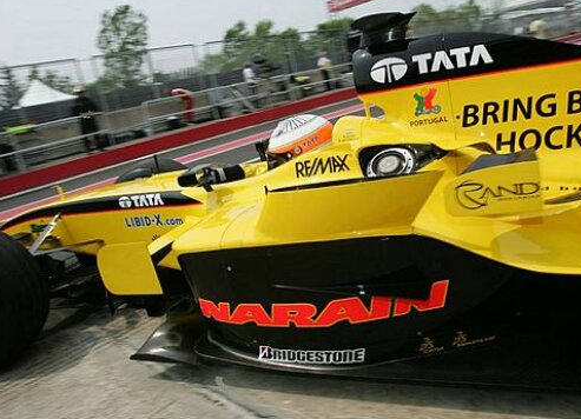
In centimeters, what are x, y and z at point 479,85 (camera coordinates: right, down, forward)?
(117, -78, 344)

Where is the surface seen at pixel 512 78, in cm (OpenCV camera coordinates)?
(135, -80, 337)

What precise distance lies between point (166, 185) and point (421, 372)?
206 centimetres

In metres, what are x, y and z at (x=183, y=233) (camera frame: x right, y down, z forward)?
(-0.56, 0.13, 2.84)

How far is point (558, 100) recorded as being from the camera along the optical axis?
331 cm

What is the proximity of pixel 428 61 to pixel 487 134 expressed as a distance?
592mm

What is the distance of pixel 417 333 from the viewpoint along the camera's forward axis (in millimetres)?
2265

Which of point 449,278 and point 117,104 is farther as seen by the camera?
point 117,104

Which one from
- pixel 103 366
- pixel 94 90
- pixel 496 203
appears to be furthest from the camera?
pixel 94 90

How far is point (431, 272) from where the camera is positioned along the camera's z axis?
2.21 meters

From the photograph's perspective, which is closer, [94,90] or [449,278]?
[449,278]

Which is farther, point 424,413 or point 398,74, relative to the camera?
point 398,74

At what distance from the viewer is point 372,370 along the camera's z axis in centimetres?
231

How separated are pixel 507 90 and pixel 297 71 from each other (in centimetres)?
1465

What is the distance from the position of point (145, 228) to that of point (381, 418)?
1.86 meters

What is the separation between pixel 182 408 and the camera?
8.06 feet

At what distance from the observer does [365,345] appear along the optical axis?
92.6 inches

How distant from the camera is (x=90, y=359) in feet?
9.99

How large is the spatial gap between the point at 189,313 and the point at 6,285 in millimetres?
974

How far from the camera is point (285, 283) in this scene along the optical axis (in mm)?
2450

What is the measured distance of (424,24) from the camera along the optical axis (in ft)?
51.5

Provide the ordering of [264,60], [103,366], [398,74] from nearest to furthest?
[103,366] < [398,74] < [264,60]

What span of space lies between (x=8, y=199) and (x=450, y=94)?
8.11m
